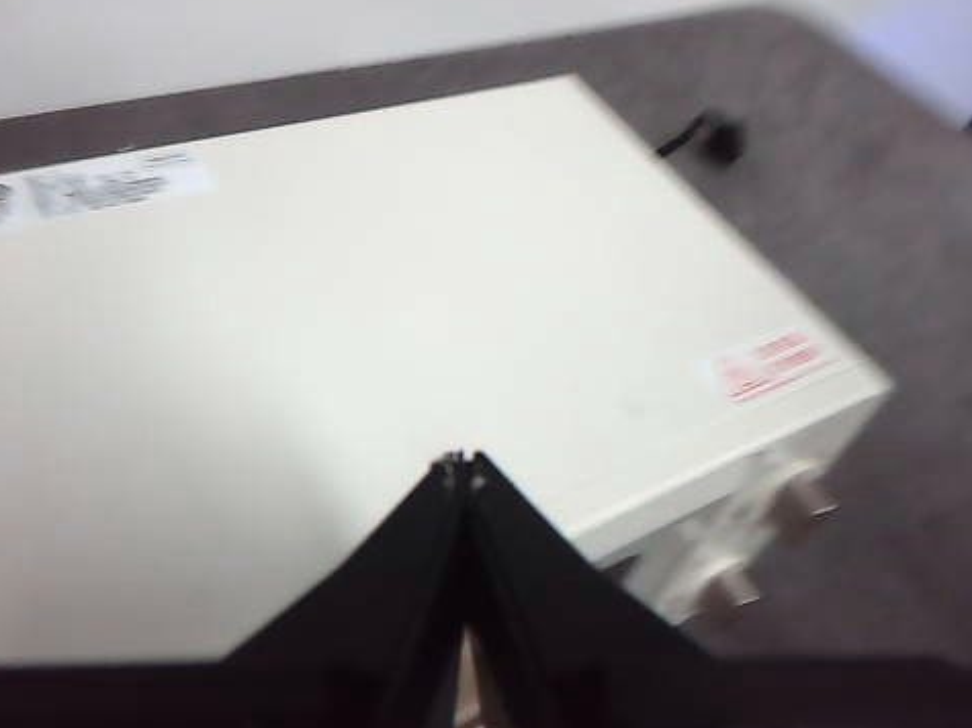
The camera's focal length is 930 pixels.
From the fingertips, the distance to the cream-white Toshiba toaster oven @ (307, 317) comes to 196 millimeters.
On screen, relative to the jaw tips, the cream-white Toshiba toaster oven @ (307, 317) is higher.
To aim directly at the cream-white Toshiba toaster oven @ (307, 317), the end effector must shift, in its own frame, down.
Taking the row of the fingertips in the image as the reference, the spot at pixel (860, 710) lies below it.
